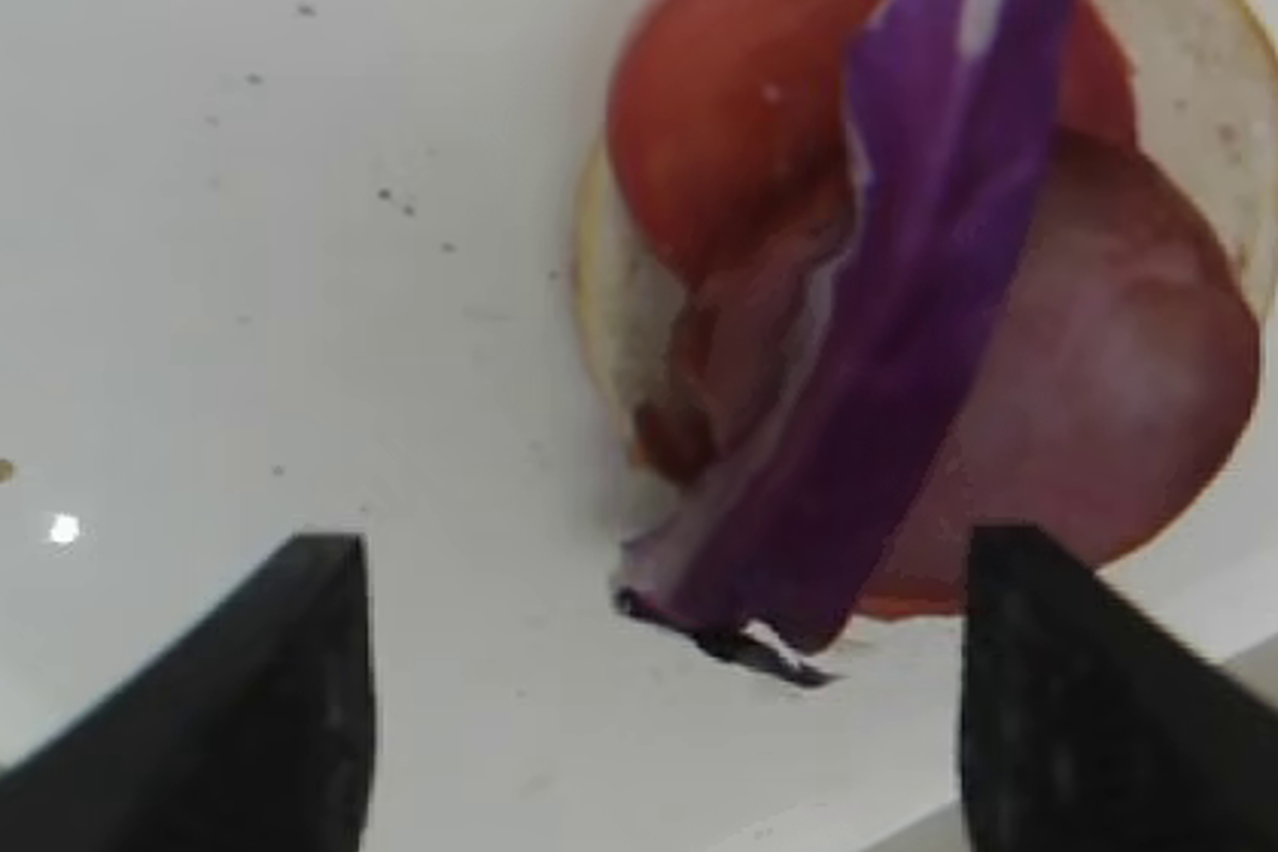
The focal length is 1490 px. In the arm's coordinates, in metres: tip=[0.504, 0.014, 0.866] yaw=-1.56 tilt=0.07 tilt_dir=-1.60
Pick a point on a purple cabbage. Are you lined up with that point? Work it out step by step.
Purple cabbage: pixel (774, 540)
Spot straight below the gripper: (627, 355)
Offset right in the picture ≈ 0.015 m
Offset up in the picture ≈ -0.016 m
Picture right, in the arm's axes = (cos(yaw), sin(yaw)) = (cos(-1.56), sin(-1.56)) = (0.011, -1.000)
Picture up, in the arm's axes = (-sin(yaw), cos(yaw)) = (1.000, 0.011)
Move = offset right × picture right + offset up × picture up = 0.015 × (0.011, -1.000) + (-0.016) × (1.000, 0.011) = (-0.016, -0.015) m
Goal = tip + move = (0.504, 0.014) + (-0.016, -0.015) = (0.488, -0.001) m
Length of the move = √((-0.016)² + (-0.015)²) = 0.022 m
Lined up (within 0.02 m)? 0.022 ≥ 0.02, so no
